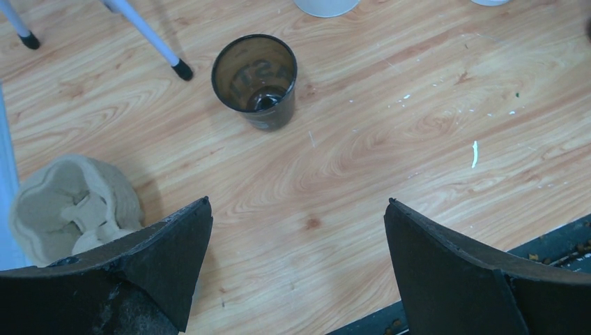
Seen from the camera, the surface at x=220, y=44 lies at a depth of 0.428 metres.
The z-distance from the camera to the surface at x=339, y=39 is 0.410 metres.
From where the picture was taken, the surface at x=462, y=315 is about 0.079 metres away.
